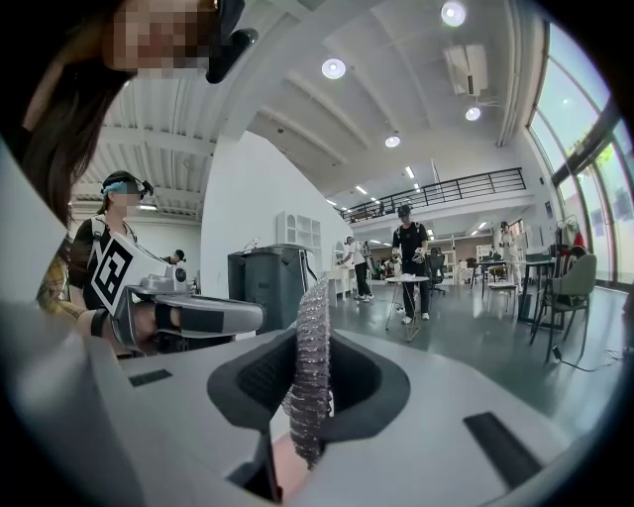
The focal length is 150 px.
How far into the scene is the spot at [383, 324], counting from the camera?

1.81 m

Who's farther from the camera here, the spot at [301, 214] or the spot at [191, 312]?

the spot at [301, 214]

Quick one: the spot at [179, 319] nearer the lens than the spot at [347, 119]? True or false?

true

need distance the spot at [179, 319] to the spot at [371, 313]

2.62 m

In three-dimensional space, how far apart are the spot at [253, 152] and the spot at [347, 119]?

3.86 m

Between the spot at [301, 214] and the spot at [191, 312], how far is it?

2.94 m

